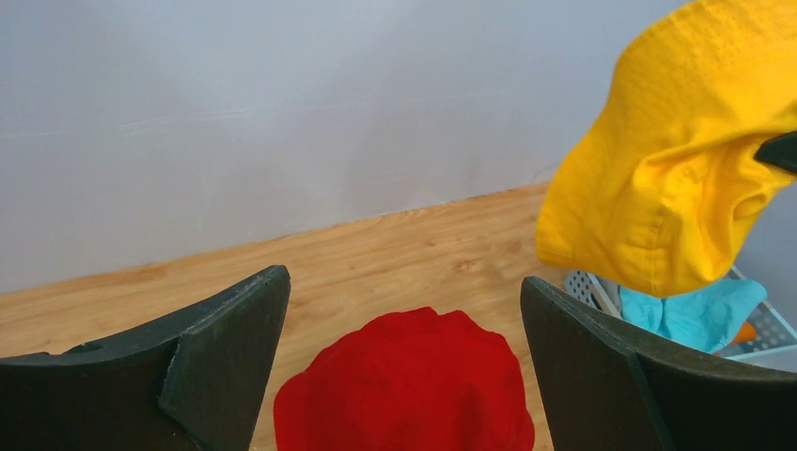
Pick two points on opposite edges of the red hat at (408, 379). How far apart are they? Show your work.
Real size ≈ 22.2 cm
Edge pixels: (290, 379), (522, 379)
Apparent size = 522 - 290 = 232 px
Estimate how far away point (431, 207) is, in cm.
78.9
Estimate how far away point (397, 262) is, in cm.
68.1
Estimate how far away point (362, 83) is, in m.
0.535
